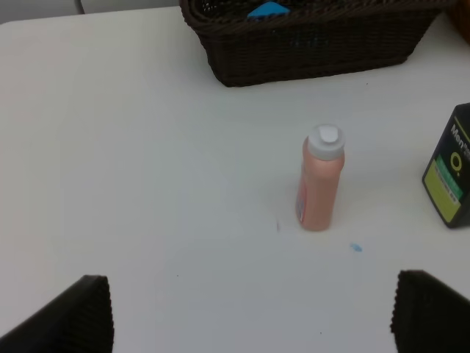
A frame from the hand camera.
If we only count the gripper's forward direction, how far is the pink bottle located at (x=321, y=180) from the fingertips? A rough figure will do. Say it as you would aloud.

Twenty-three centimetres

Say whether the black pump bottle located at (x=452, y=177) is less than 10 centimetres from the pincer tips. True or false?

False

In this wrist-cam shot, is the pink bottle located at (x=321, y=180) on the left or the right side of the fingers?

Right

